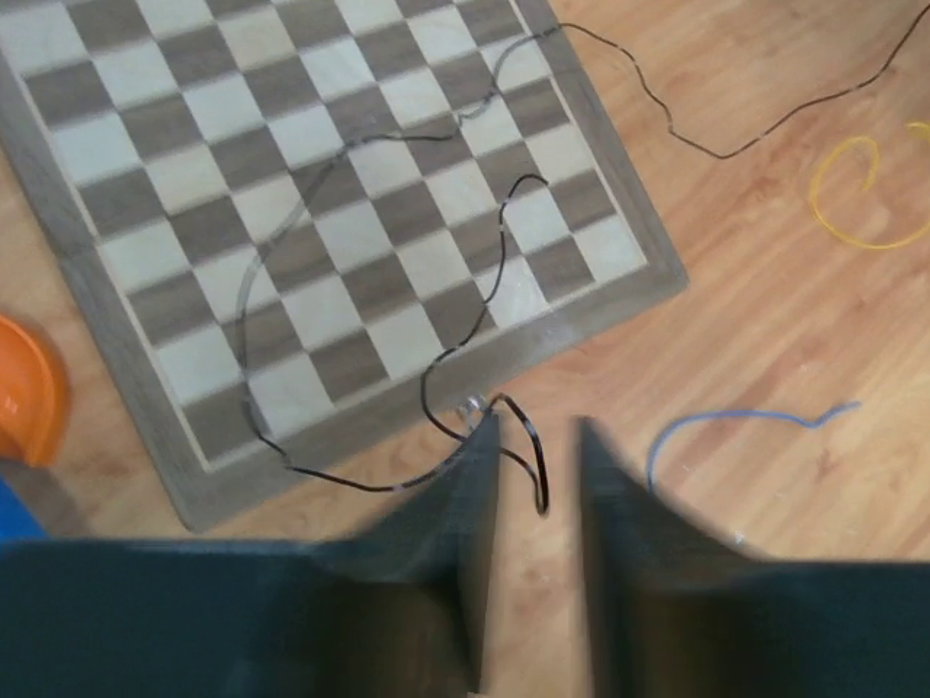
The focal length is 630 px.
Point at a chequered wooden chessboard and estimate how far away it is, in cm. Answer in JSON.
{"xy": [199, 98], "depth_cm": 31.4}
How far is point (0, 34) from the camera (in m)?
0.298
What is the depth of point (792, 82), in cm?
43.0
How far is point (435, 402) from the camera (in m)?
0.320
